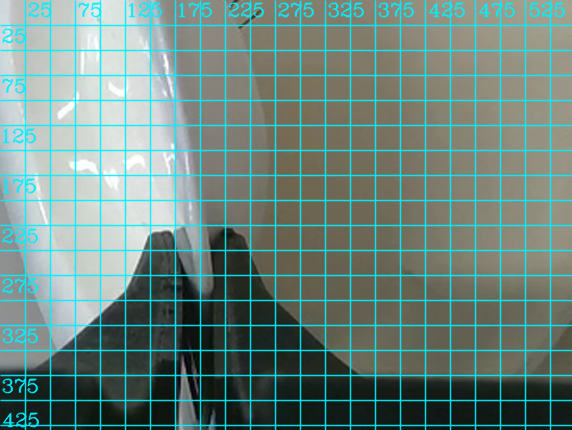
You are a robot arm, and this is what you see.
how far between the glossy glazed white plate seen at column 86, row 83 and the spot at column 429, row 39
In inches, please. 4.2 inches
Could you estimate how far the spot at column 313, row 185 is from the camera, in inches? 7.8 inches
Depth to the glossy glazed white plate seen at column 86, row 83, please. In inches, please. 8.5 inches
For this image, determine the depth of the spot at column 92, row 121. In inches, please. 8.5 inches
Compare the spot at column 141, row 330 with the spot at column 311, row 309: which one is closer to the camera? The spot at column 141, row 330
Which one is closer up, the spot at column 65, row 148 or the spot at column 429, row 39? The spot at column 429, row 39
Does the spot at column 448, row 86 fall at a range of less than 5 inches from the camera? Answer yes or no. No
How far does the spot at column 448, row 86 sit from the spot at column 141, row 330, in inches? 4.5 inches
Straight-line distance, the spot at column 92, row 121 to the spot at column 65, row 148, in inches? 0.6 inches
